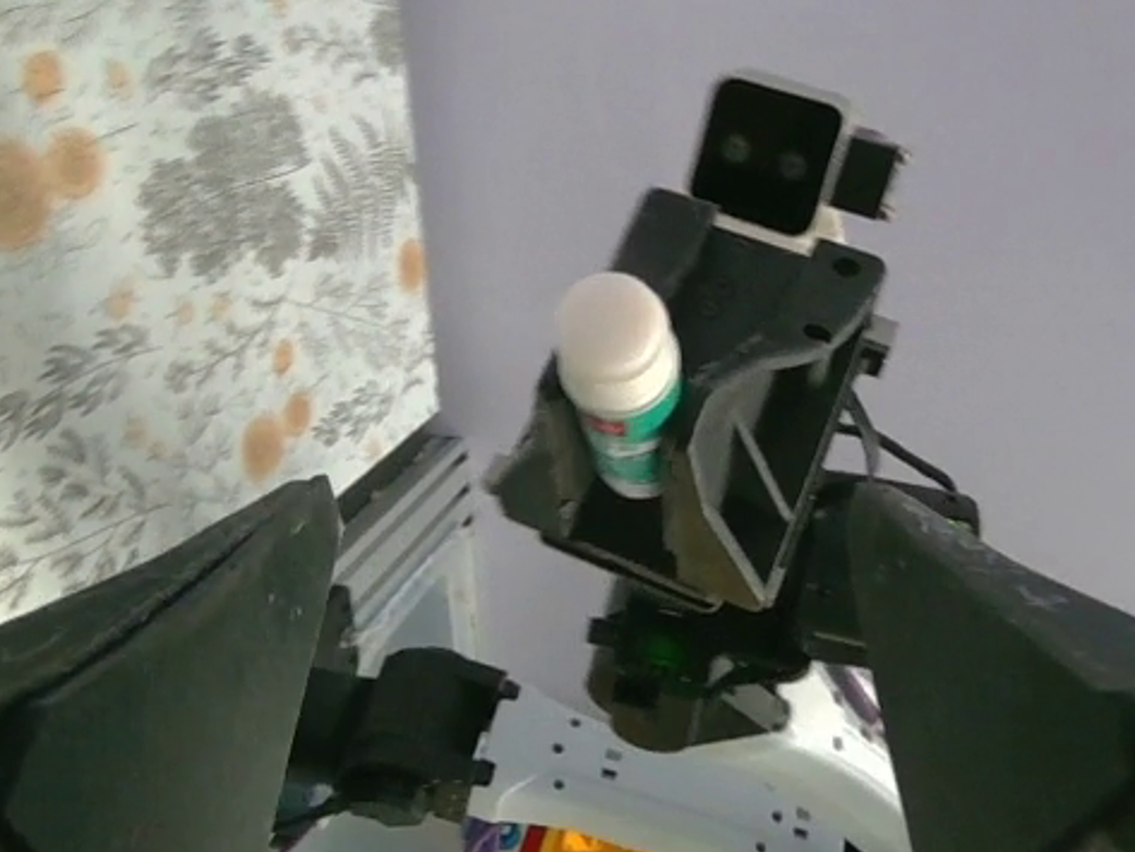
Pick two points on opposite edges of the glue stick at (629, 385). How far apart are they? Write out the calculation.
True size ≈ 1.9 cm
Opposite edges: (562, 385), (680, 385)
Size in pixels = 680 − 562 = 118 px
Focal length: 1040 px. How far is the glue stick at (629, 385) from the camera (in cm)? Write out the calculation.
Depth = focal length × true size ÷ size in pixels = 1040 × 1.9 ÷ 118 = 16.7 cm
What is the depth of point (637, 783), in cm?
53.6
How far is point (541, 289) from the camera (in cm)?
80.9
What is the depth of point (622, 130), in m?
0.750
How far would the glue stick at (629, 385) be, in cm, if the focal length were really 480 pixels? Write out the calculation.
Depth = focal length × true size ÷ size in pixels = 480 × 1.9 ÷ 118 = 7.7 cm
